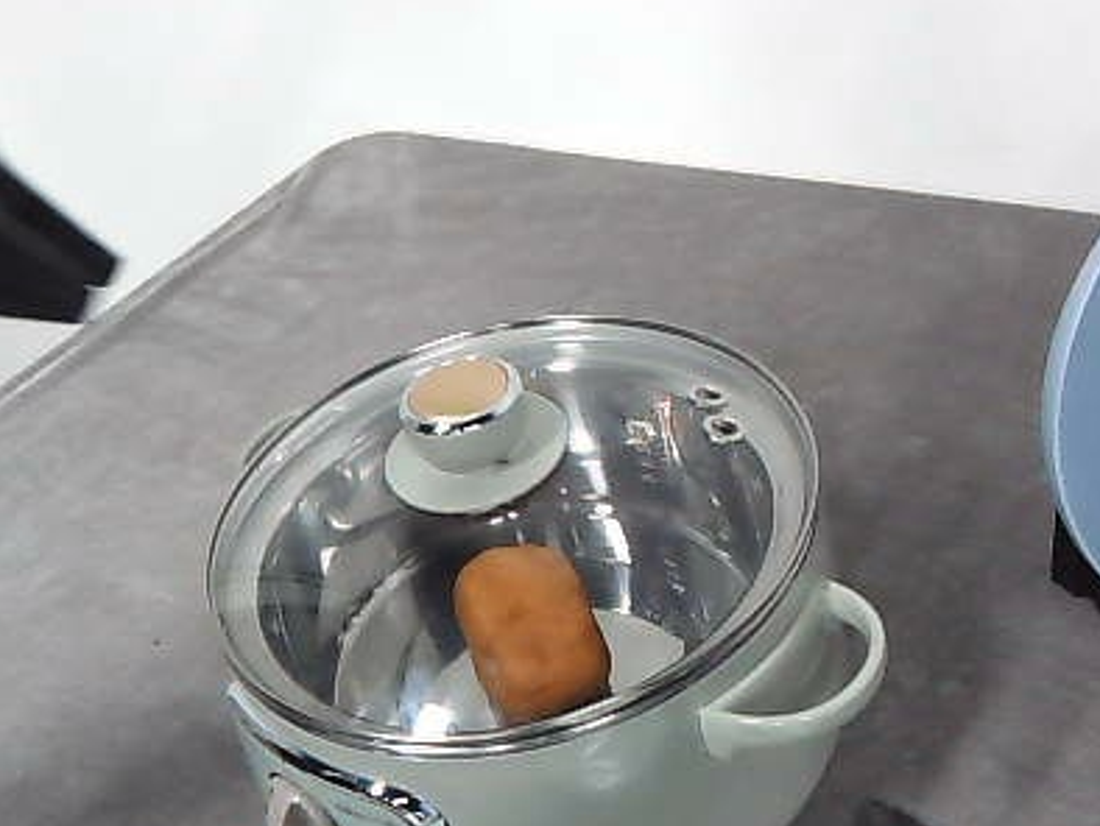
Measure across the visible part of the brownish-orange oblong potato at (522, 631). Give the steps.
True size ≈ 4.9 cm
Edges: (474, 649), (590, 608)
Size in pixels = √((590 − 474)² + (649 − 608)²) = 123 px
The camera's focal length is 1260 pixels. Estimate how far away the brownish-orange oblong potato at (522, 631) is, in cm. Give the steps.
Depth = focal length × true size ÷ size in pixels = 1260 × 4.9 ÷ 123 = 50.2 cm
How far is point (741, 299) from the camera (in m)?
0.787
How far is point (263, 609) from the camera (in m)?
0.511
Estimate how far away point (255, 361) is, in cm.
88.6
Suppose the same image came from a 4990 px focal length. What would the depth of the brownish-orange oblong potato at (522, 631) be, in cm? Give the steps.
Depth = focal length × true size ÷ size in pixels = 4990 × 4.9 ÷ 123 = 198.8 cm
